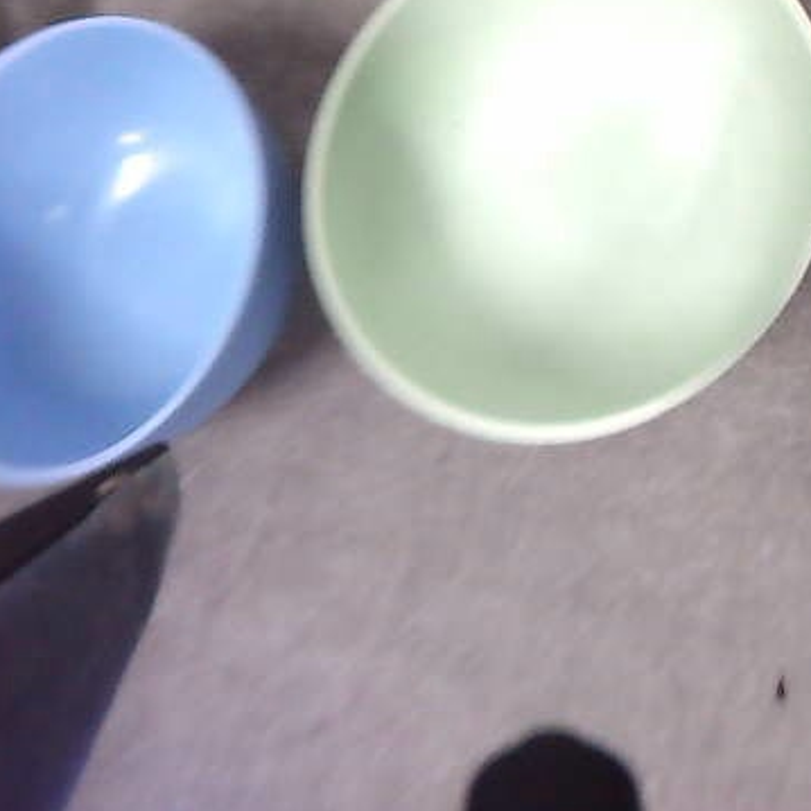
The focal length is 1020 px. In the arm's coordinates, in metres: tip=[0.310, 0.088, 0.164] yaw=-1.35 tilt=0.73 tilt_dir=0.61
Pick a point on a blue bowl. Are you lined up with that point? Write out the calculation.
Blue bowl: at (91, 249)
Spot straight below the gripper: (713, 529)
Gap right in the picture ≈ -0.208 m
Gap up in the picture ≈ 0.095 m
Picture right, in the arm's axes = (cos(yaw), sin(yaw)) = (cos(-1.35), sin(-1.35)) = (0.219, -0.976)
Picture up, in the arm's axes = (-sin(yaw), cos(yaw)) = (0.976, 0.219)
Move = gap right · picture right + gap up · picture up = -0.208 · (0.219, -0.976) + 0.095 · (0.976, 0.219) = (0.047, 0.224) m
Target = tip + move = (0.310, 0.088) + (0.047, 0.224) = (0.357, 0.312) m
Length of the move = √(0.047² + 0.224²) = 0.229 m
Lined up (within 0.02 m)? 0.229 ≥ 0.02, so no
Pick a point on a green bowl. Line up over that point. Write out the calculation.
Green bowl: at (572, 170)
Spot straight below the gripper: (713, 529)
Gap right in the picture ≈ -0.036 m
Gap up in the picture ≈ 0.104 m
Picture right, in the arm's axes = (cos(yaw), sin(yaw)) = (cos(-1.35), sin(-1.35)) = (0.219, -0.976)
Picture up, in the arm's axes = (-sin(yaw), cos(yaw)) = (0.976, 0.219)
Move = gap right · picture right + gap up · picture up = -0.036 · (0.219, -0.976) + 0.104 · (0.976, 0.219) = (0.094, 0.058) m
Target = tip + move = (0.310, 0.088) + (0.094, 0.058) = (0.404, 0.146) m
Length of the move = √(0.094² + 0.058²) = 0.110 m
Already lined up (within 0.02 m)? 0.110 ≥ 0.02, so no
